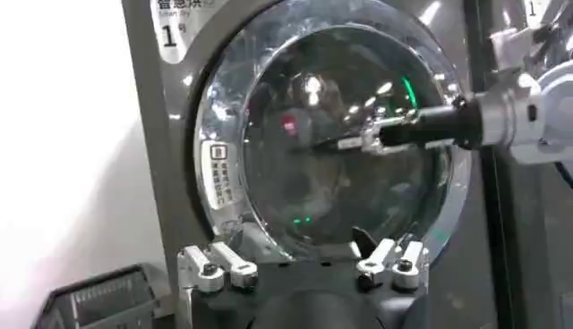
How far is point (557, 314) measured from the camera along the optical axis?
2.061ft

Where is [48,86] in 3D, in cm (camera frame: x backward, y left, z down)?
(-100.9, 82.2, -28.3)

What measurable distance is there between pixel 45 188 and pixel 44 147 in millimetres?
141

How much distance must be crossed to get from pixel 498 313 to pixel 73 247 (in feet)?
4.17

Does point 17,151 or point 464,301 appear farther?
point 17,151

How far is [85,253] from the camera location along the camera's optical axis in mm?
1046

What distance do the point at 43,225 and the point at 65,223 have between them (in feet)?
0.20

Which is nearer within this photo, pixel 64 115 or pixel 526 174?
pixel 526 174

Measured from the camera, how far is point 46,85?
100.5cm

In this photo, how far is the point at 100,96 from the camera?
3.516 ft

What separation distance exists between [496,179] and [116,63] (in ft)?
4.09

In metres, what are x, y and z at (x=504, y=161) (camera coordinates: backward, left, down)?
(-0.628, -0.465, -0.015)

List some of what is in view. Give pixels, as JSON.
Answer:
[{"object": "door", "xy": [295, 189]}]

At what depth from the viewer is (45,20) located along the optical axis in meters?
1.01

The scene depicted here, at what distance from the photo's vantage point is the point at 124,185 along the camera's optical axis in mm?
1098

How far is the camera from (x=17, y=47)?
971 millimetres

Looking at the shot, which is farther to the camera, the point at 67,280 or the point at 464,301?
the point at 67,280

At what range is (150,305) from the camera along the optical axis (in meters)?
0.70
